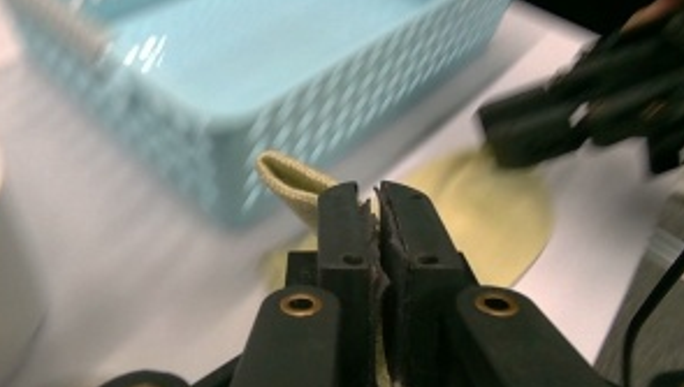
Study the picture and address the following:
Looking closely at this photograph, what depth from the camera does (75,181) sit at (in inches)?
9.74

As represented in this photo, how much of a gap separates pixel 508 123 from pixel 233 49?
0.189m

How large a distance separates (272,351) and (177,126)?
161 millimetres

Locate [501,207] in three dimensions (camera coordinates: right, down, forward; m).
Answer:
(0.088, 0.008, 0.282)

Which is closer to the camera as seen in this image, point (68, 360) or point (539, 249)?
point (68, 360)

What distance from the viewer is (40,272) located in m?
0.213

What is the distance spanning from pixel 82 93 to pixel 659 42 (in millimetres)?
290

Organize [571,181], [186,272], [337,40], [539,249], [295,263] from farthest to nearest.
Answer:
[337,40], [571,181], [539,249], [186,272], [295,263]

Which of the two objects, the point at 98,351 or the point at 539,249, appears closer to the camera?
the point at 98,351

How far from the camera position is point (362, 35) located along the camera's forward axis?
1.224 feet

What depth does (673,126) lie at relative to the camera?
0.699 ft

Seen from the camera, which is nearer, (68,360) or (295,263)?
(295,263)

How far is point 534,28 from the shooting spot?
424 mm

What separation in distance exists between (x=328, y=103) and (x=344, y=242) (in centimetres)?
15.4

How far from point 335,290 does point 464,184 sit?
219 millimetres

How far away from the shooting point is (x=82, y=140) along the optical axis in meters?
0.266

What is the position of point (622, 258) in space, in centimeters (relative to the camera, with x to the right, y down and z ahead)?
(14.9, 3.5, 27.3)

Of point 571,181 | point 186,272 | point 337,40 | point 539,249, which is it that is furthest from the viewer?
point 337,40

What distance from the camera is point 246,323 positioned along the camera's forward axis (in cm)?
21.5

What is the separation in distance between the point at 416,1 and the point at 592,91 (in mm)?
200

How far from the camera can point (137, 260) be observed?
0.737 ft

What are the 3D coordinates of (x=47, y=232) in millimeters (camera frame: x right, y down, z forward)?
(-137, 18, 226)

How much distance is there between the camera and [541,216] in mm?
283
